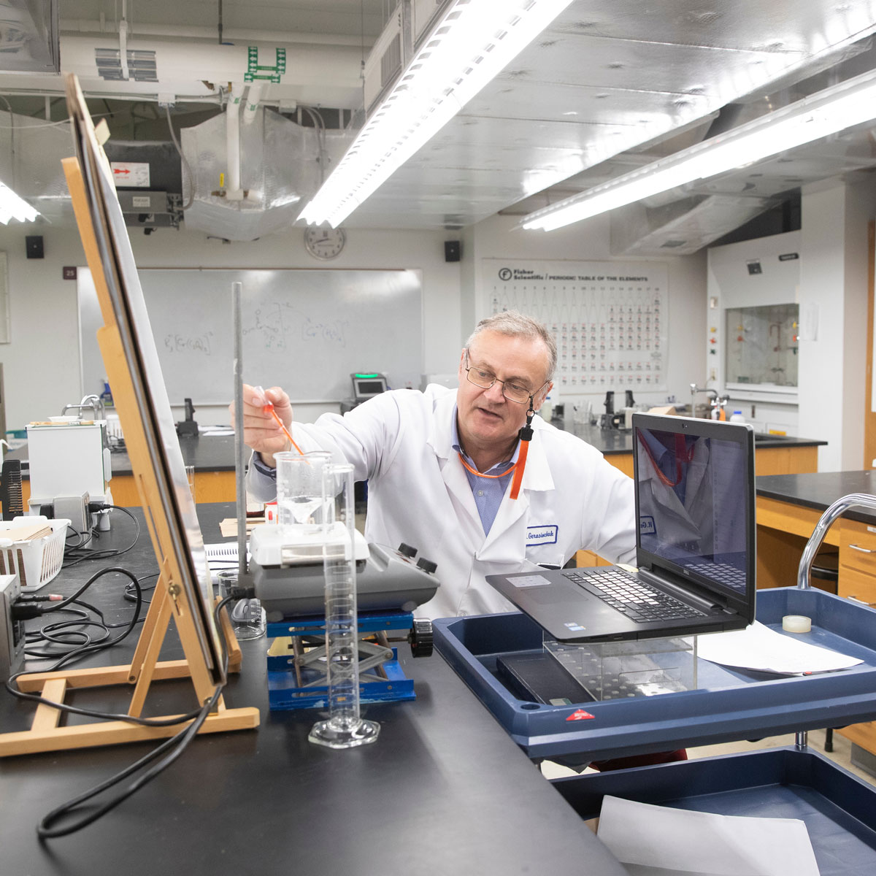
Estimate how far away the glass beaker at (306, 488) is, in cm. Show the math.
Opposite edges: (293, 451), (293, 524)
True span: about 10.2 cm
Apparent span = 524 - 451 = 73 px
Focal length: about 770 px
Depth = focal length * true span / apparent span = 770 * 10.2 / 73 = 107.6 cm
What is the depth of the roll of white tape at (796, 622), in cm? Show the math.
Opposite edges: (781, 622), (811, 624)
True span: about 5.2 cm
Apparent span = sqrt((811 - 781)^2 + (624 - 622)^2) = 30 px
Depth = focal length * true span / apparent span = 770 * 5.2 / 30 = 133.5 cm
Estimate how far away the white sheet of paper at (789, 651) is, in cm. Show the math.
Opposite edges: (698, 636), (861, 663)
True span: about 26.0 cm
Apparent span = sqrt((861 - 698)^2 + (663 - 636)^2) = 165 px
Depth = focal length * true span / apparent span = 770 * 26.0 / 165 = 121.3 cm
